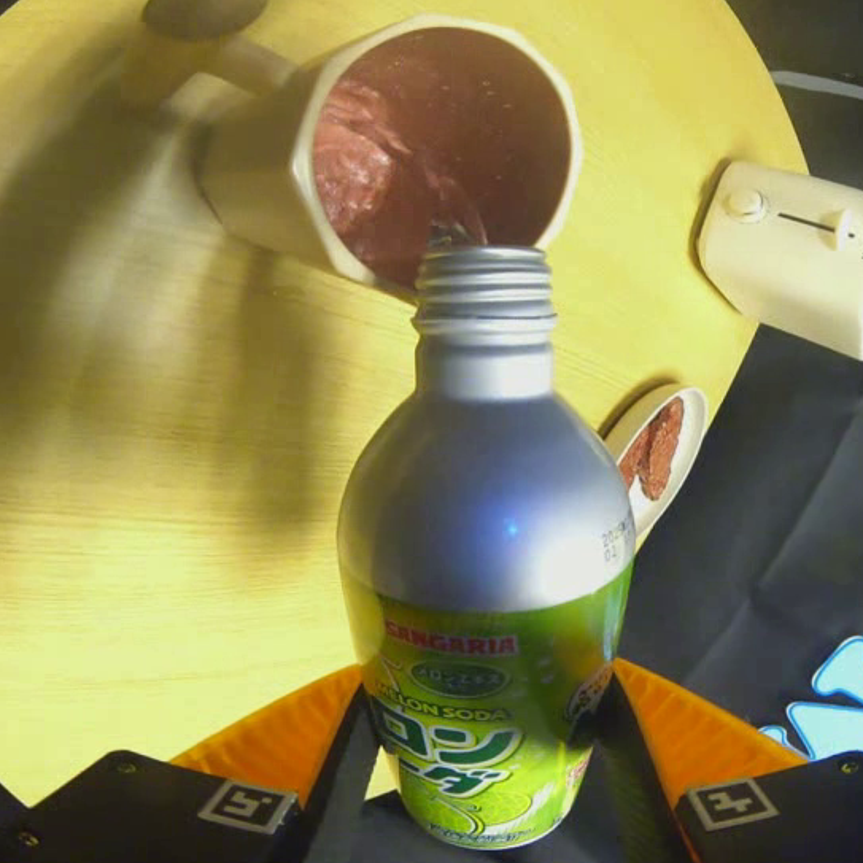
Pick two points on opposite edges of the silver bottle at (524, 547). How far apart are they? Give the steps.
Real span ≈ 5.7 cm
Edges: (339, 547), (633, 547)
Apparent span = 633 - 339 = 294 px
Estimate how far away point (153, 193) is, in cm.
14.5
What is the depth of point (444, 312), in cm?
8.8
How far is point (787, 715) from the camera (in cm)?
56.7
